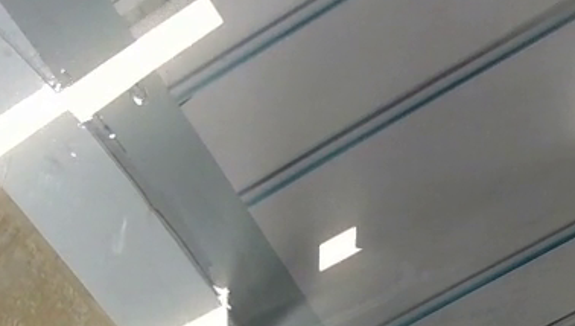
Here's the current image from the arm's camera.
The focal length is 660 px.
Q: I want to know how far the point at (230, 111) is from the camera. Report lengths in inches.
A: about 5.5 inches
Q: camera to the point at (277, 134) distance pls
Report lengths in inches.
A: about 5.4 inches
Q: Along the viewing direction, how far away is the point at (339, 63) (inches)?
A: about 5.0 inches
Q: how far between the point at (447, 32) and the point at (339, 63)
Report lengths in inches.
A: about 0.8 inches
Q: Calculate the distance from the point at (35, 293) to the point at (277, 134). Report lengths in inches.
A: about 3.1 inches
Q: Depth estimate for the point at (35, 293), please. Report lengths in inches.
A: about 6.9 inches
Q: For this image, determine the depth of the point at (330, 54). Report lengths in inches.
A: about 5.0 inches
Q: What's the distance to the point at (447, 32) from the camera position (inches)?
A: about 4.7 inches
